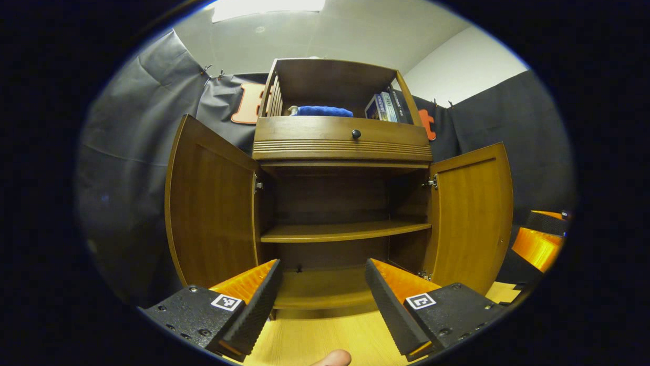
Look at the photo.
Please report the distance between the lens and the shoe cabinet at (342,146). Use cm. Format: JSON
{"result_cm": 42.1}
How long would a straight line from the blue cloth at (323,111) to the shoe cabinet at (342,146) be, in cm? Format: JSON
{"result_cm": 15.2}
70 cm — is the blue cloth at (323,111) closer than that to the camera? Format: JSON
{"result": true}
what depth is the surface at (399,250) at
Use cm. Format: JSON
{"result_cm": 63.6}
